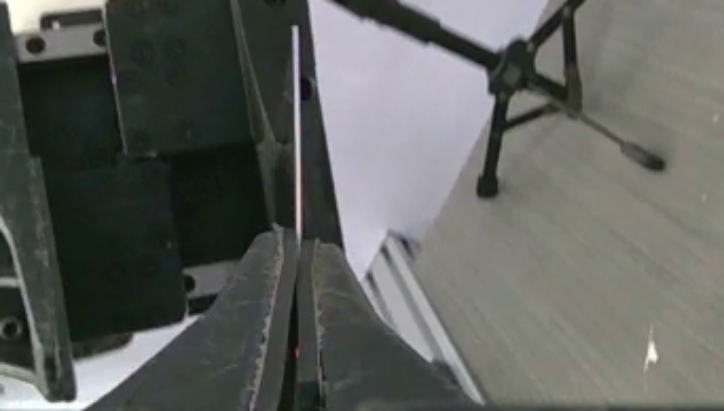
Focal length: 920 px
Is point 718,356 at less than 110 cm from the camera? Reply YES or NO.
YES

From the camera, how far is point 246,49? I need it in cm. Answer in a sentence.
Seen from the camera, point 246,49 lies at a depth of 26.2 cm.

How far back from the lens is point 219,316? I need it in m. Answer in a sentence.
Point 219,316 appears at a camera distance of 0.107 m.

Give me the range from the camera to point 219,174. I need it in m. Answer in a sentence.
In this image, the depth of point 219,174 is roughly 0.273 m.

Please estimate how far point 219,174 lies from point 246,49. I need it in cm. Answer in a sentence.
The 3D distance between point 219,174 and point 246,49 comes to 3.9 cm.

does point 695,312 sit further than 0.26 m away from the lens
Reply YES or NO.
YES

